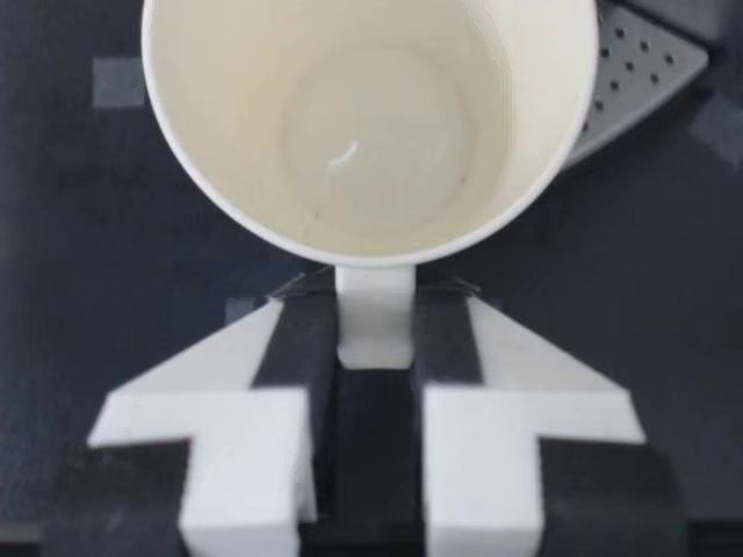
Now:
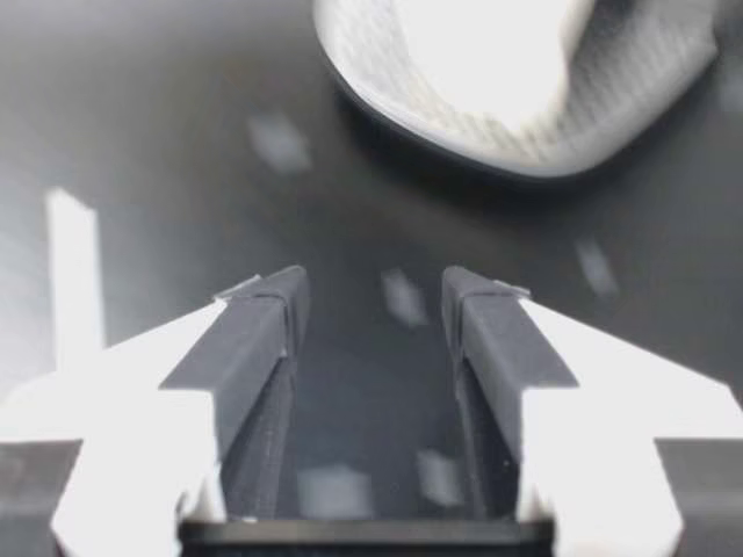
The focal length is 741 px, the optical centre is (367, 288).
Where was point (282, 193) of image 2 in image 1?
[72, 130]
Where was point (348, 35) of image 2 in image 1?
out of view
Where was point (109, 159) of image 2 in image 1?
out of view
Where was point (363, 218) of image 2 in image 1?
[177, 188]
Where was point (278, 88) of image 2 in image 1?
out of view
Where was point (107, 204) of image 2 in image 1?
out of view
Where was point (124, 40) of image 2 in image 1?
out of view
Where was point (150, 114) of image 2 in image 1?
out of view
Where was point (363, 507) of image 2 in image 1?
out of view
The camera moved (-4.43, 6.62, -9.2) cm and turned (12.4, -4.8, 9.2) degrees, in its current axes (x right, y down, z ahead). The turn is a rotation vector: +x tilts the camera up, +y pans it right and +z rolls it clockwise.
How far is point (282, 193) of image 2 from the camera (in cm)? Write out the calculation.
In image 1: (72, 130)
Lens distortion: small
With the camera's turn undone = (72, 130) rotated by (-12.4, 4.8, -9.2) degrees = (138, 336)
Parallax in x = 138 - 282 = -144 px
Pixels from centre = 138 - 367 = -229 px
Depth = (focal length × move right - pixels from centre × move ahead) / parallax = (741 × (-4.43) - (-229) × (-9.2)) / (-144) = (-3282.63 - 2106.8) / (-144) = -5389.43 / (-144) = 37.4 cm
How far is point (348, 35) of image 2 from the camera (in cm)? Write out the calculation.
In image 1: out of view, so can't triangulate
Depth ≈ 36.3 cm
